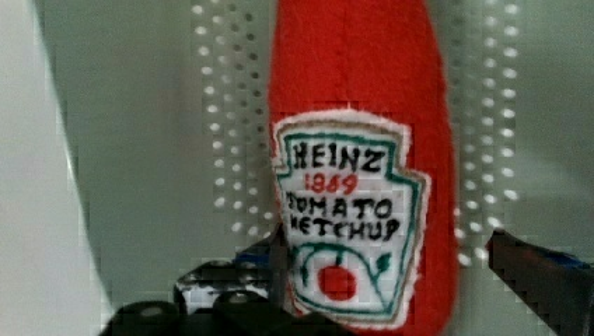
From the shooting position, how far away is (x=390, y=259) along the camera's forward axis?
144 millimetres

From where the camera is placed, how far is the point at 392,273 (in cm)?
14.5

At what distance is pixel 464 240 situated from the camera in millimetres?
178

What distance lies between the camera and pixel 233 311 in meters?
0.097

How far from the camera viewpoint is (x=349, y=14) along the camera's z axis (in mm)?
128

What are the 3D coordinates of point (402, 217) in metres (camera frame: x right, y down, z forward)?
(0.032, 0.018, 0.141)

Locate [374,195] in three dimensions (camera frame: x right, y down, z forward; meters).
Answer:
(0.023, 0.011, 0.138)

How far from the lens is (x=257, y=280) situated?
0.370 feet

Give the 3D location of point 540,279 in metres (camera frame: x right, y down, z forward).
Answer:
(0.075, 0.037, 0.137)

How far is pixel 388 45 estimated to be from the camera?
0.427 ft

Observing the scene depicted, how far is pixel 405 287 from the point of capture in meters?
0.147

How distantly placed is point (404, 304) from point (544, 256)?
0.047 metres

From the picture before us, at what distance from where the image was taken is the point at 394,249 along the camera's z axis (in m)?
0.143
